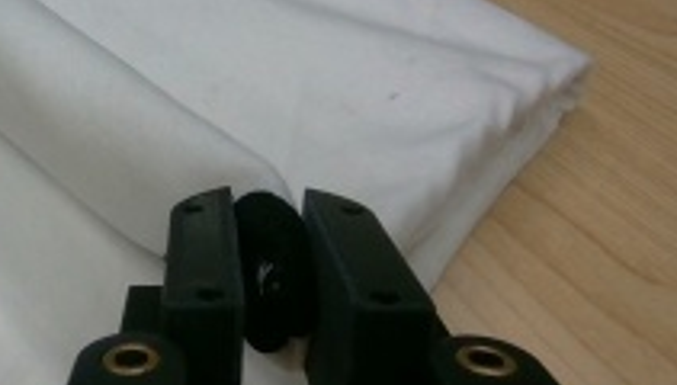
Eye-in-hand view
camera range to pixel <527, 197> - 193 mm
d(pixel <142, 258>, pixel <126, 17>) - 80 mm
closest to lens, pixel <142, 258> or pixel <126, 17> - pixel <142, 258>
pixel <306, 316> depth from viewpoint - 92 mm
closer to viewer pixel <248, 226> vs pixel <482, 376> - pixel <482, 376>
